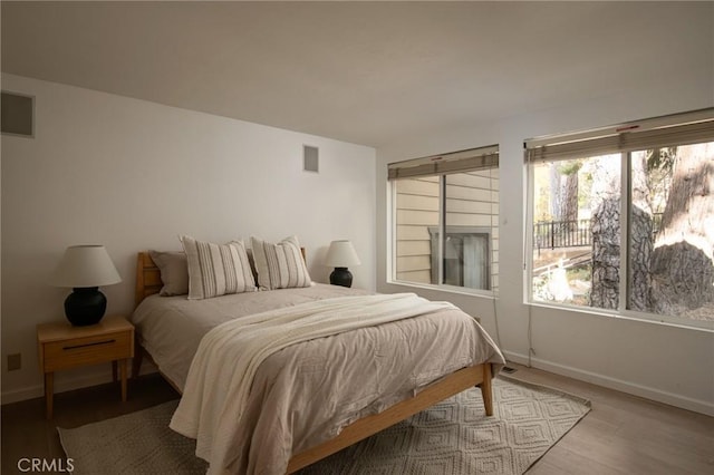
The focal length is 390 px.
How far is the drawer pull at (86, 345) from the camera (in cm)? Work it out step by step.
Opposite edges: (62, 348), (115, 341)
Physical size ≈ 35.6 cm
Apparent size = √((115 − 62)² + (348 − 341)²) = 53 px
Distance = focal length × physical size ÷ apparent size = 390 × 35.6 ÷ 53 = 262.0 cm
